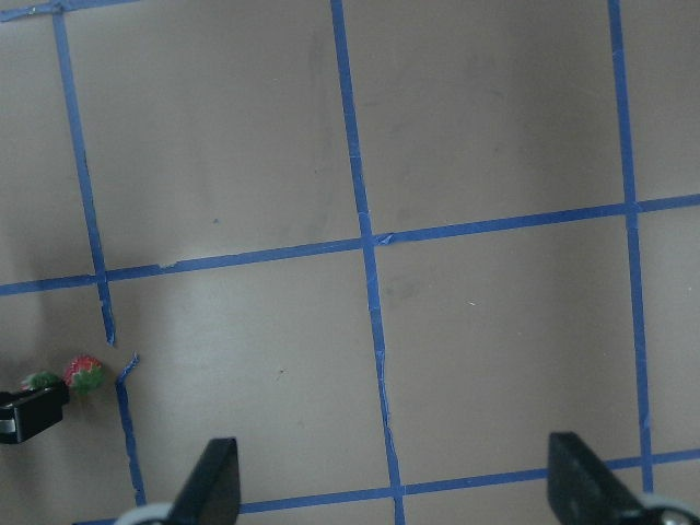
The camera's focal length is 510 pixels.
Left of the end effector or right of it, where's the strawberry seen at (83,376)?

left

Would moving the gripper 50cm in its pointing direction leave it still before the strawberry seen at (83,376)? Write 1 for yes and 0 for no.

0

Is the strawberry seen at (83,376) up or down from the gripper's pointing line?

down

